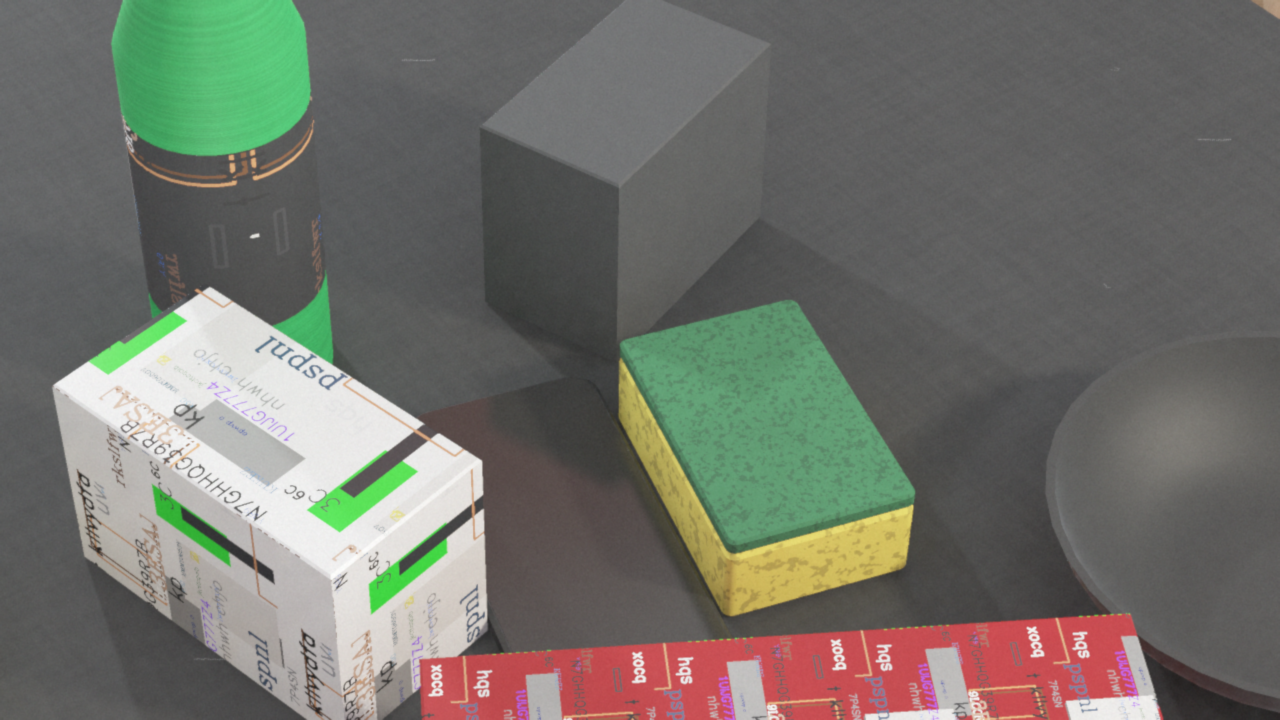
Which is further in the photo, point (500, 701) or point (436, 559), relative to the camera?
point (436, 559)

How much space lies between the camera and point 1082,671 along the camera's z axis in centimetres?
72.4

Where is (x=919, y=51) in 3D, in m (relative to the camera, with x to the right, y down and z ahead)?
(0.112, -0.124, 1.044)

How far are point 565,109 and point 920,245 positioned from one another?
15.5 centimetres

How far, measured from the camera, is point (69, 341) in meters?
0.911

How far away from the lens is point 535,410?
34.56 inches

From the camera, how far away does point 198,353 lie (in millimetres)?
794

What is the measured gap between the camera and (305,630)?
75.7 cm

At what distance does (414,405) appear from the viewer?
2.921 feet

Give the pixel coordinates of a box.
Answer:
(623, 173)

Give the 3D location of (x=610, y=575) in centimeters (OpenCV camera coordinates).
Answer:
(-0.9, 6.8, 82.4)

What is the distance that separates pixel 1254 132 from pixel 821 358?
25.0 cm

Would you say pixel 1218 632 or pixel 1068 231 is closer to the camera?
pixel 1218 632

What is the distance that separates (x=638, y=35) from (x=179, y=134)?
18.6cm

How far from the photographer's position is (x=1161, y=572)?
2.738 ft

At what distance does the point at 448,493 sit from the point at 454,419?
118 mm

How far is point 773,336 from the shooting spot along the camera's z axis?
34.09 inches

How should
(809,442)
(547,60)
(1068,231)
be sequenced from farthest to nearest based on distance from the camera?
(547,60) > (1068,231) > (809,442)
